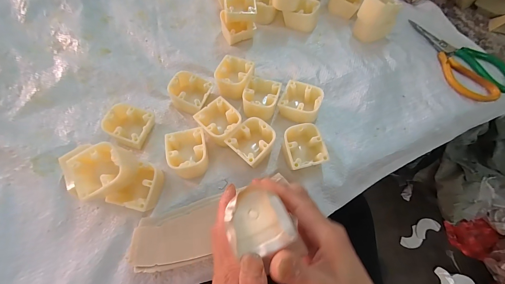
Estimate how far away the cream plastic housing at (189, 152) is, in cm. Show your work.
Opposite edges: (187, 129), (187, 178)
Physical span ≈ 6.4 cm
Span in pixels = 178 - 129 = 49 px
Focal length ≈ 240 px
Distance = focal length * physical span / span in pixels = 240 * 6.4 / 49 = 31.3 cm
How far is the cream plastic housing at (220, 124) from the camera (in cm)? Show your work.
Opposite edges: (197, 112), (226, 145)
Physical span ≈ 6.2 cm
Span in pixels = sqrt((226 - 197)^2 + (145 - 112)^2) = 44 px
Distance = focal length * physical span / span in pixels = 240 * 6.2 / 44 = 33.8 cm
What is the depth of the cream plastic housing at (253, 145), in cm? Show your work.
Opposite edges: (268, 124), (238, 155)
Physical span ≈ 5.8 cm
Span in pixels = sqrt((268 - 238)^2 + (155 - 124)^2) = 43 px
Distance = focal length * physical span / span in pixels = 240 * 5.8 / 43 = 32.4 cm
